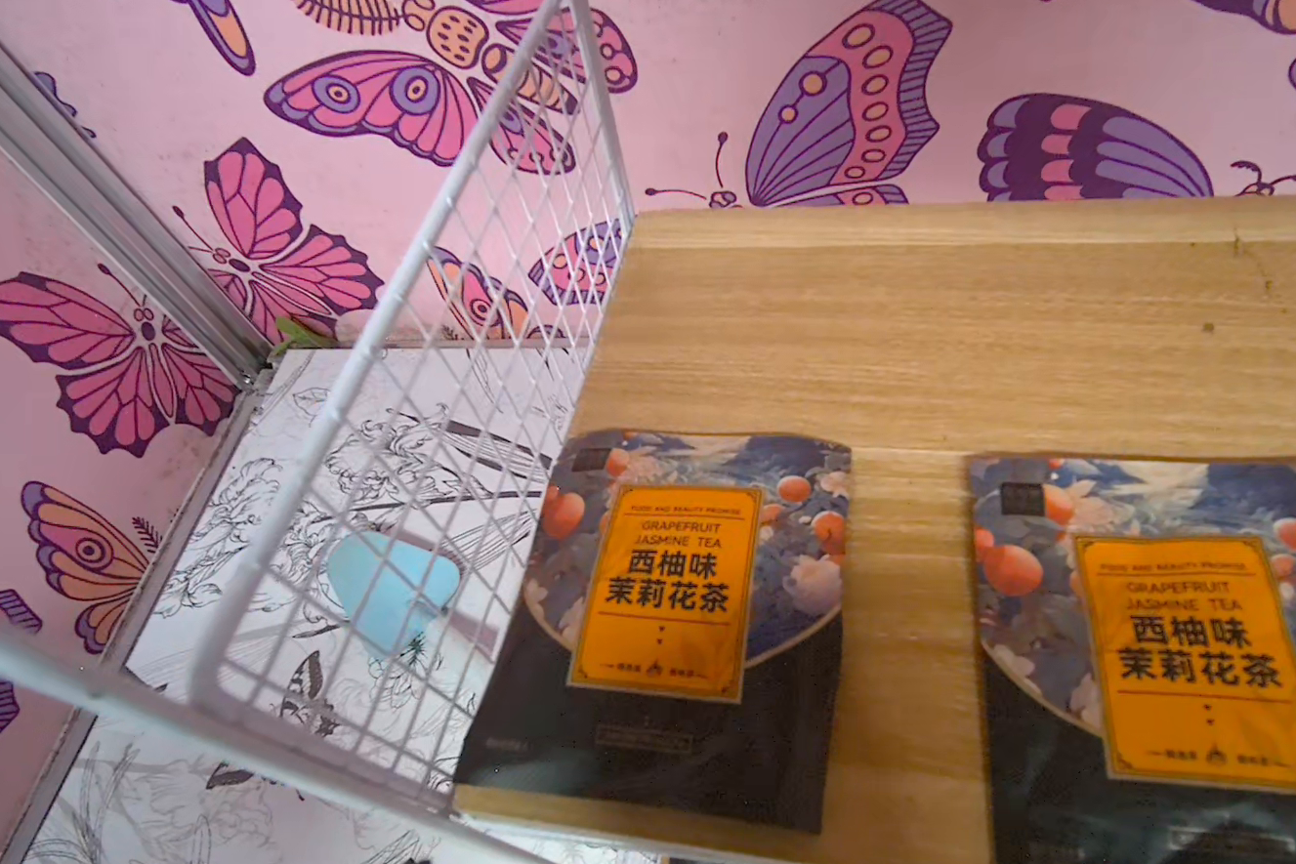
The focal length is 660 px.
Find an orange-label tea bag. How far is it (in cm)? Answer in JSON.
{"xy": [1209, 714], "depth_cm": 12.8}
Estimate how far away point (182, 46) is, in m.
0.417
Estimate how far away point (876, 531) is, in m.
0.160
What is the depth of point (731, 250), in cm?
21.7
